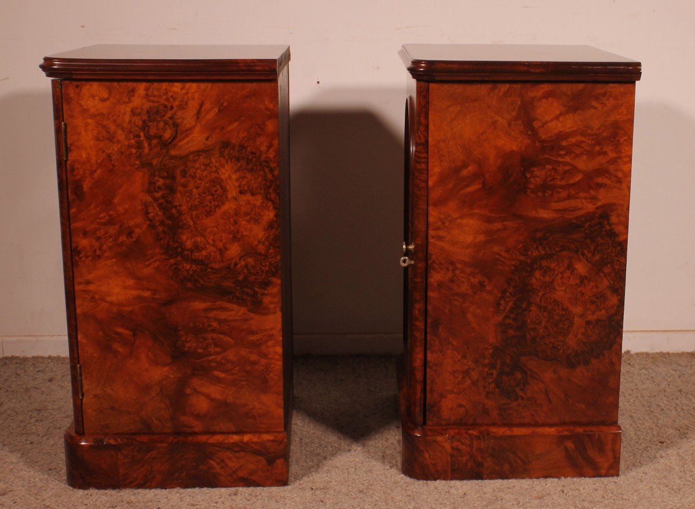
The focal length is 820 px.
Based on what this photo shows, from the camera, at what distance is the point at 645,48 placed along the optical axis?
7.95 feet

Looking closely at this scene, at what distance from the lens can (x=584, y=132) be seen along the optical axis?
1641 mm

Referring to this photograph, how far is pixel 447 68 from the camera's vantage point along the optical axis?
1595mm

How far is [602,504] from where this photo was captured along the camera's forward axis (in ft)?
5.64

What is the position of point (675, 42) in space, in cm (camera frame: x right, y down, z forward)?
(97, -62, 242)

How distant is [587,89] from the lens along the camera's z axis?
5.32 ft

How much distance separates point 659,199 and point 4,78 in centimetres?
199

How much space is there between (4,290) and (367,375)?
1157 mm

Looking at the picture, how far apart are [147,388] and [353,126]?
108cm

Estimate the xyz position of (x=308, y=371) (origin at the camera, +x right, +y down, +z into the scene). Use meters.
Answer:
(-0.12, 0.35, 2.47)

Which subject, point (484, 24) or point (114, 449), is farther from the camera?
point (484, 24)

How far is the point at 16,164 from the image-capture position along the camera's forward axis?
2455mm

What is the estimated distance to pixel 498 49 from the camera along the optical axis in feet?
6.40

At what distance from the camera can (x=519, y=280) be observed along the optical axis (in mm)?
1711

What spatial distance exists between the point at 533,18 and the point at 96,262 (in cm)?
145

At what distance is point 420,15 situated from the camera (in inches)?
93.7

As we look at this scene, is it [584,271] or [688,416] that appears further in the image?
[688,416]

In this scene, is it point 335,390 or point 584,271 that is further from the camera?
point 335,390

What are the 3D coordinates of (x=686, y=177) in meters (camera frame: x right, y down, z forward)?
(1.03, -0.24, 2.50)

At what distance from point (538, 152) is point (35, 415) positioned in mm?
1456

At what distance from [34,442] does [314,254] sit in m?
0.97
